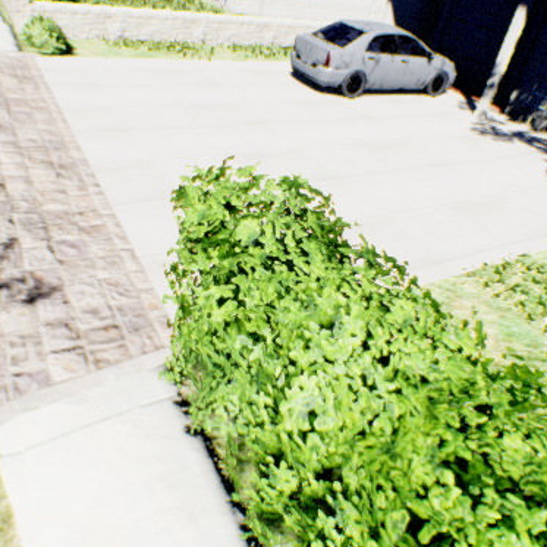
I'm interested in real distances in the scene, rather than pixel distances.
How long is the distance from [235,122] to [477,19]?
32.7 feet

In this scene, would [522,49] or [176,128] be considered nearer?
[176,128]

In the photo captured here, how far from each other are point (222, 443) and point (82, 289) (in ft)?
7.51

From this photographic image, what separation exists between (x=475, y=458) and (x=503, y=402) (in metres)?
0.29

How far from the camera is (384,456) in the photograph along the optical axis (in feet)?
6.00

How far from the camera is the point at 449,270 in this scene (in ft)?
20.4

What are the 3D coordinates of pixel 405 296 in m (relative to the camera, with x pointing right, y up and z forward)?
(0.80, -0.14, 2.85)

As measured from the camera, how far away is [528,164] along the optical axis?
10015 mm

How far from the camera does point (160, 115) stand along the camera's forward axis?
29.9ft

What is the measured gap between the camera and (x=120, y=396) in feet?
12.6

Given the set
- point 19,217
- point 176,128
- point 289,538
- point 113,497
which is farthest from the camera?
point 176,128

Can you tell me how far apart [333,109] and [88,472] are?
387 inches

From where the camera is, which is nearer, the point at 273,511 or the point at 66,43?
the point at 273,511

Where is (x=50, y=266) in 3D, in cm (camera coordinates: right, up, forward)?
(-240, 8, 504)

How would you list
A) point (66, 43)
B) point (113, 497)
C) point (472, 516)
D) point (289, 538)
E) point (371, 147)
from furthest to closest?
point (66, 43) > point (371, 147) > point (113, 497) > point (289, 538) > point (472, 516)

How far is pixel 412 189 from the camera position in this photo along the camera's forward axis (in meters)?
8.10

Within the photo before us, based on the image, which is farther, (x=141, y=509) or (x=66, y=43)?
(x=66, y=43)

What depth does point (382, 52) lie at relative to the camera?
11.7m

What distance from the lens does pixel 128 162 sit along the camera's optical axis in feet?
24.0

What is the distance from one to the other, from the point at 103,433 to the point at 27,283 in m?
2.04

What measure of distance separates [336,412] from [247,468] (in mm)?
1705

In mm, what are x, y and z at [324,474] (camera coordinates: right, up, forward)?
(366, -1436, 3403)

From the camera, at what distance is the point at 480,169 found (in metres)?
9.38
